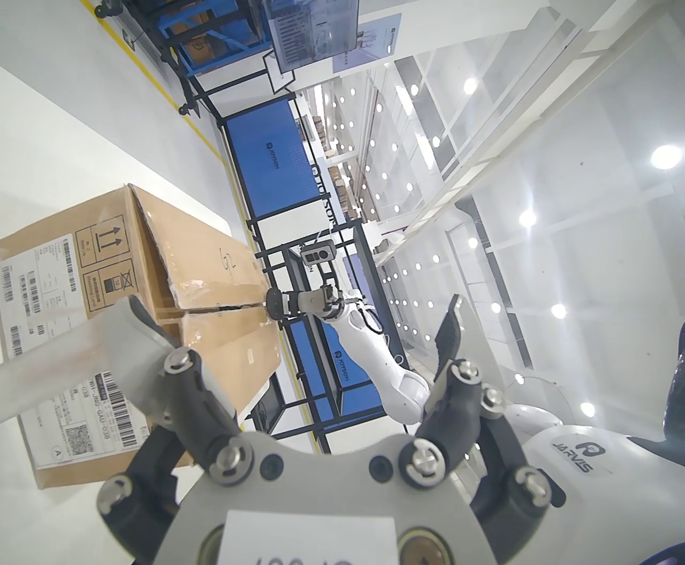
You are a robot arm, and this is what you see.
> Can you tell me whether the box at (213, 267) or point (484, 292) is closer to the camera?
That's the box at (213, 267).
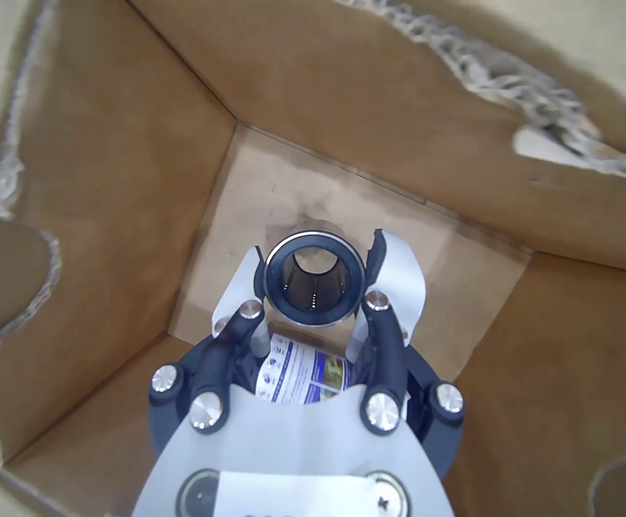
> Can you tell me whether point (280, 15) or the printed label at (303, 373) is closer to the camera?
That's point (280, 15).
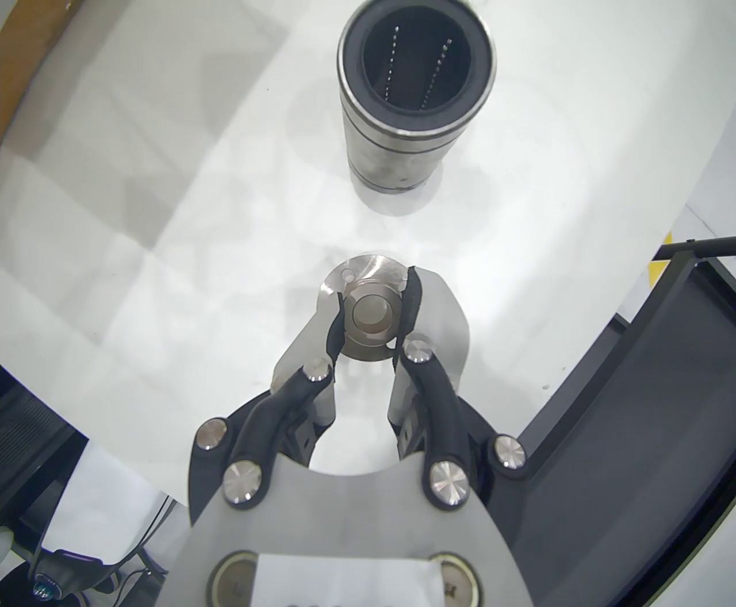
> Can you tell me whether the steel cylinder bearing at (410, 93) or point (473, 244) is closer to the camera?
That's the steel cylinder bearing at (410, 93).
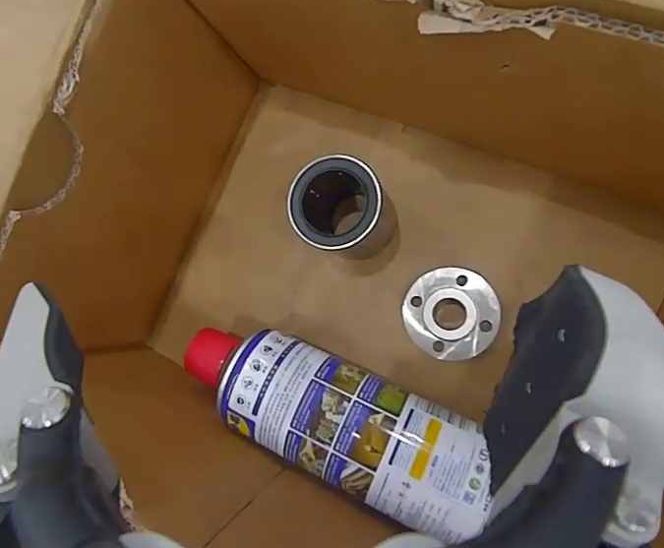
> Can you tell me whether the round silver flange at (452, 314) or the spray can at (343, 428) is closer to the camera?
That's the spray can.
